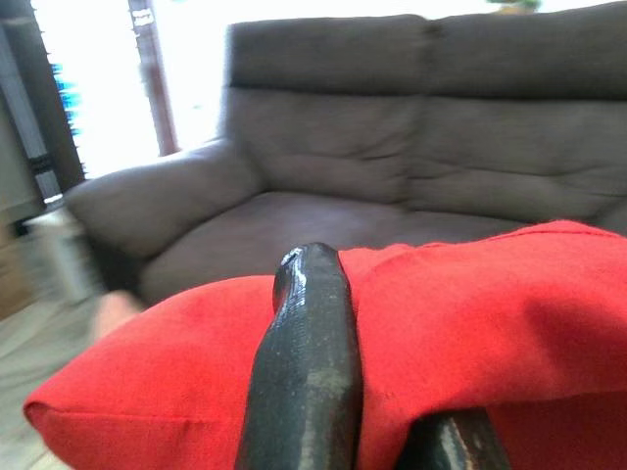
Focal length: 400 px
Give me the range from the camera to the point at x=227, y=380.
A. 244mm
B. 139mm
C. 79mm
C
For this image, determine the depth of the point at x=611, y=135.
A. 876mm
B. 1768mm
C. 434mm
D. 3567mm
A
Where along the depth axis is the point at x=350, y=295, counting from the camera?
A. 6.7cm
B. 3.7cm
A
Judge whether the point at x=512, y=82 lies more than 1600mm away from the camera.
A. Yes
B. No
B
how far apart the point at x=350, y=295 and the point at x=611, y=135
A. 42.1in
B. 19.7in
A
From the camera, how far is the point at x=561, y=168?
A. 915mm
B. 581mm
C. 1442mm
A
